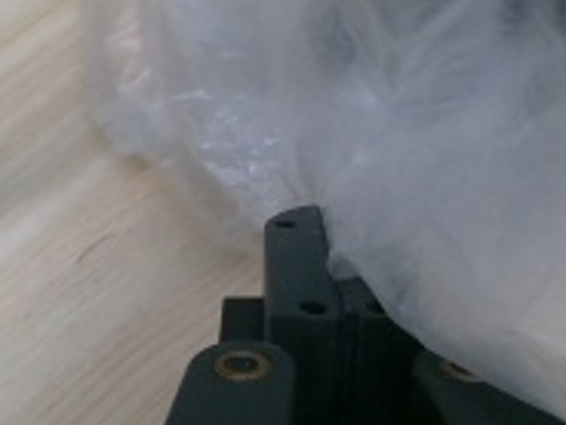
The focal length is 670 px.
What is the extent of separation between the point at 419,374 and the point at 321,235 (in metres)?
0.031

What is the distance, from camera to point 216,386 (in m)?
0.070

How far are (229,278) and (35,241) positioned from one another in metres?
0.037

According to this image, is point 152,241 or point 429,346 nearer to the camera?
point 429,346

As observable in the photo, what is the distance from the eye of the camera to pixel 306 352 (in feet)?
0.268

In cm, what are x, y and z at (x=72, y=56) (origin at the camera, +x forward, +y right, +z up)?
(14.1, -4.4, 3.2)

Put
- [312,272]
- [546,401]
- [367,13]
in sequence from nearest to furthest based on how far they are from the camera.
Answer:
[546,401] → [312,272] → [367,13]

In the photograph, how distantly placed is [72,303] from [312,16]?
0.220 feet

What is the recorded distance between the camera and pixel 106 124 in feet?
0.447

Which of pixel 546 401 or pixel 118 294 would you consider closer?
pixel 546 401

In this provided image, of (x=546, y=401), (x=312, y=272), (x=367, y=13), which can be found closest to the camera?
(x=546, y=401)

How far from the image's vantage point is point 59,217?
0.127 m

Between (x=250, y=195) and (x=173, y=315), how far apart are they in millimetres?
27

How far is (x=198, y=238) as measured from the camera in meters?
0.127

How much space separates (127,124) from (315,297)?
65 mm

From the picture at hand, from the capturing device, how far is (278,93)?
12.1 cm

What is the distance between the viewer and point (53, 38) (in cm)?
14.1

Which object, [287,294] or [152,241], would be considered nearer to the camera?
[287,294]

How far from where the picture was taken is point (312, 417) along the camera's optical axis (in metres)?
0.081

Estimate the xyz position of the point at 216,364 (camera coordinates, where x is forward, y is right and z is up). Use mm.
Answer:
(74, -7, -17)

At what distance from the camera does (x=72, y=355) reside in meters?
0.117

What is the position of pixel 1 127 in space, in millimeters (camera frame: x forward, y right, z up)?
(131, -55, 16)
